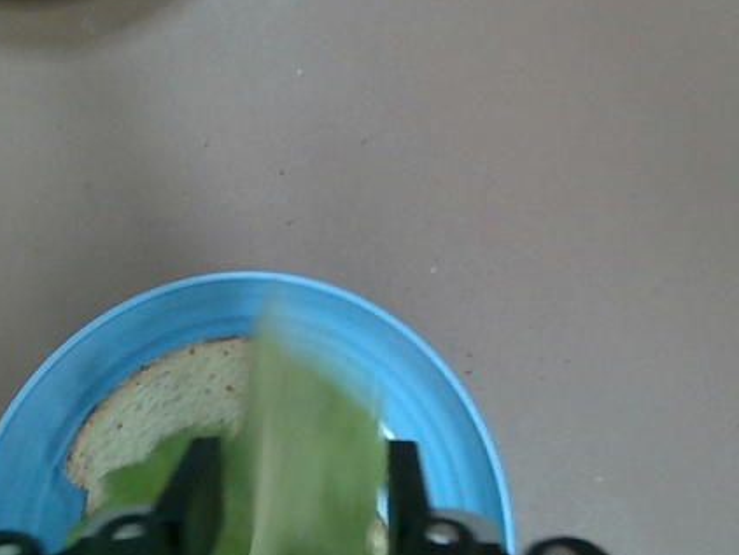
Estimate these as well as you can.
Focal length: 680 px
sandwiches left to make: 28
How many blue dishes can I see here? There is one blue dish.
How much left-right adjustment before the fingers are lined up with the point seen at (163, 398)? left by 59 mm
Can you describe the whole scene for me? A round blue dish holding a slice of bread and some green leaves sits on a plain grey-brown surface. A black gripper reaches in from the bottom edge, with a blurry green leaf between its fingers. A few small dark crumbs or specks are scattered over the surface.
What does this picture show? It shows a black gripper with a green leaf over a blue dish that has bread in it.
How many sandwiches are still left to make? There are 28 sandwiches left to make.
